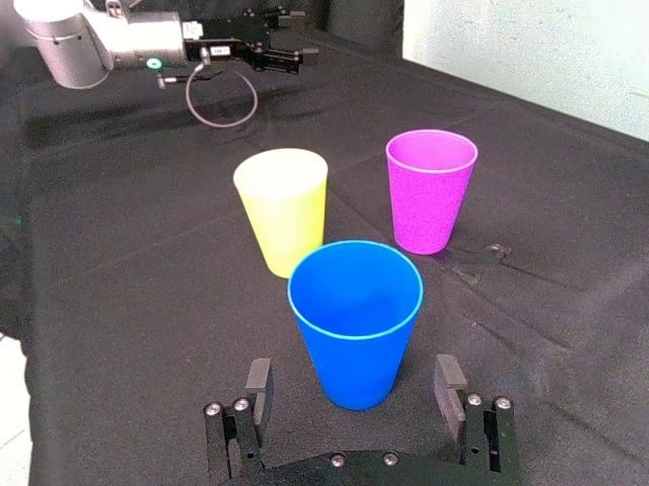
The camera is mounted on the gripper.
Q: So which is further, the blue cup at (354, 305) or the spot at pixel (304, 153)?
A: spot at pixel (304, 153)
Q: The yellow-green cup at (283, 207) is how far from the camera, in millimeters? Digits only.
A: 251
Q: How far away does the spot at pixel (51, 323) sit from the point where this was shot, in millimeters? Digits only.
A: 287
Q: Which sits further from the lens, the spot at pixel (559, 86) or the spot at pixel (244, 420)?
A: spot at pixel (559, 86)
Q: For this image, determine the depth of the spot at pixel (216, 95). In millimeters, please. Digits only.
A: 609
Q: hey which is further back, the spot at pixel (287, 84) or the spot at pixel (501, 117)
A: spot at pixel (287, 84)
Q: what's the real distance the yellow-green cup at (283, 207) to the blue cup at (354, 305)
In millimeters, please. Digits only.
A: 76
